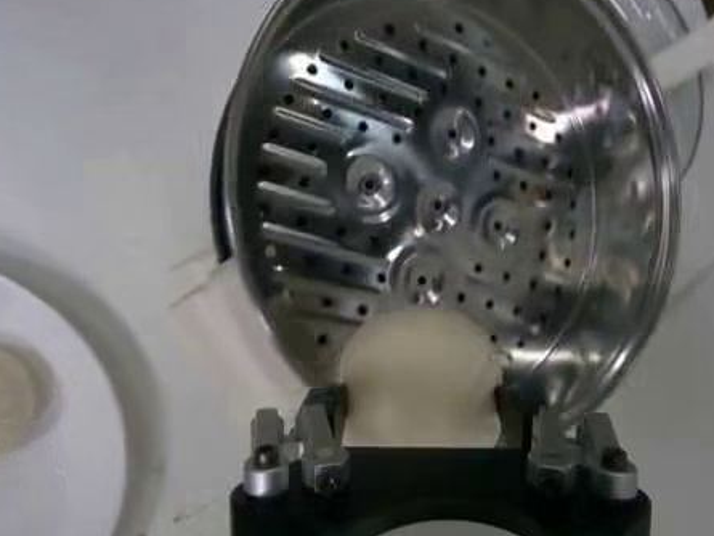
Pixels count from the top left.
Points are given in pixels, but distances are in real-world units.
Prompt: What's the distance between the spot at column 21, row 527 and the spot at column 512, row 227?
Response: distance from the spot at column 21, row 527 to the spot at column 512, row 227 is roughly 42.3 centimeters

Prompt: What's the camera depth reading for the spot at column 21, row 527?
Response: The depth of the spot at column 21, row 527 is 40.1 centimeters.

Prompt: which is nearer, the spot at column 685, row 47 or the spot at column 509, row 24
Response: Of the spot at column 685, row 47 and the spot at column 509, row 24, the shallower in depth is the spot at column 509, row 24.

